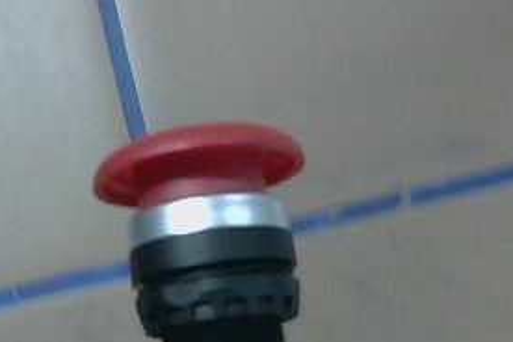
Input: What's the grasp width for the red cap at (x=207, y=158), in cm?
Output: 1.3 cm
Input: Determine the length of the red cap at (x=207, y=158).
a: 6.2 cm
b: 3.9 cm
Output: b
